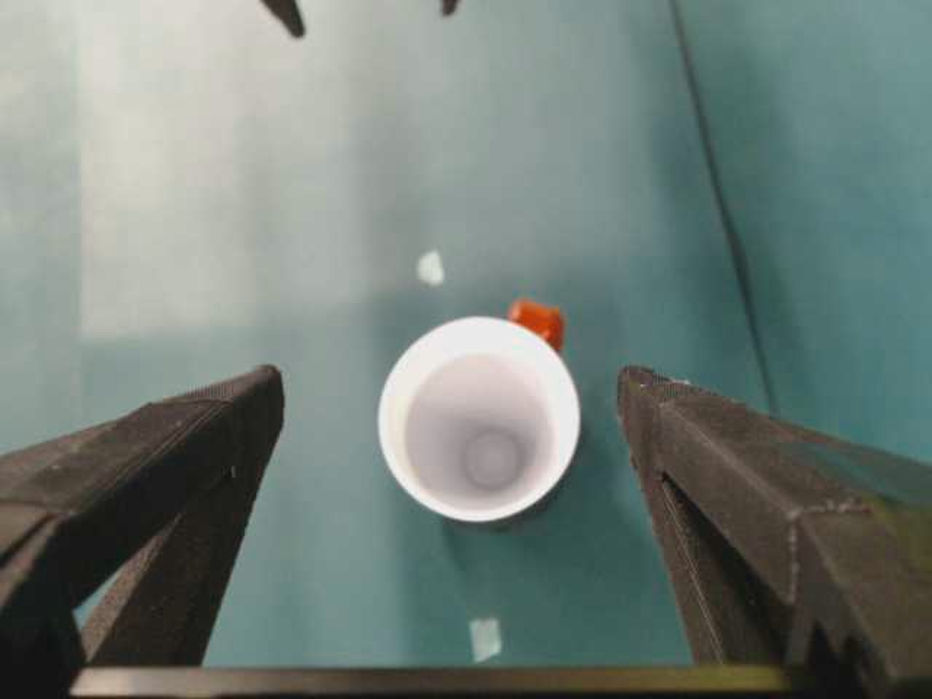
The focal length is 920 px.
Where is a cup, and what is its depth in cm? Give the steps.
Pixel: (481, 401)
Opposite edges: (479, 318), (479, 522)
Apparent span = 522 - 318 = 204 px
Real span ≈ 8.2 cm
Depth = focal length * real span / apparent span = 920 * 8.2 / 204 = 37.0 cm
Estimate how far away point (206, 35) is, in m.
0.52
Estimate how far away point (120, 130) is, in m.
0.51
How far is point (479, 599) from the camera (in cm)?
42.1
